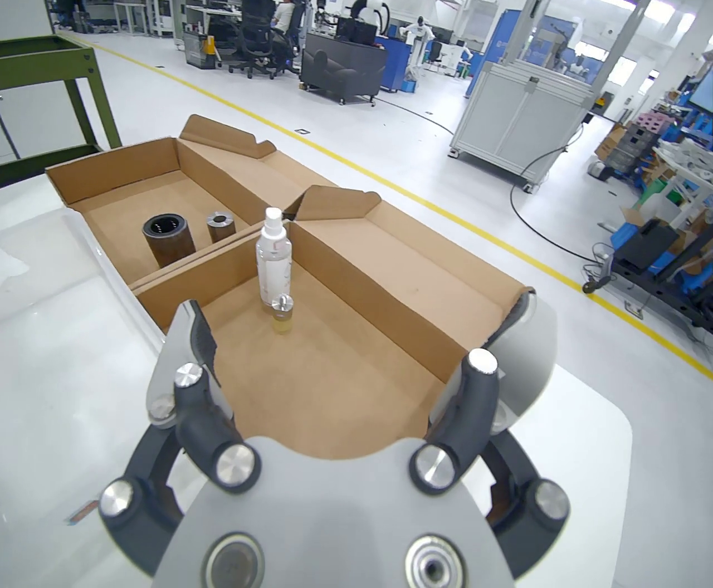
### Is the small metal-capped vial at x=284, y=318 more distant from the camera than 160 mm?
yes

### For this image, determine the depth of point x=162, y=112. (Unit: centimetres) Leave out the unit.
215.6

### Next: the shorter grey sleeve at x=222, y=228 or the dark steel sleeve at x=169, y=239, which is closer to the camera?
dark steel sleeve

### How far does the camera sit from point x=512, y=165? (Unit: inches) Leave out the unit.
96.7

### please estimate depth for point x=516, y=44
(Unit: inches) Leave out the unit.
81.4

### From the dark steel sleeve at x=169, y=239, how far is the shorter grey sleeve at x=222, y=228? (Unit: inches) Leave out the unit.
2.9

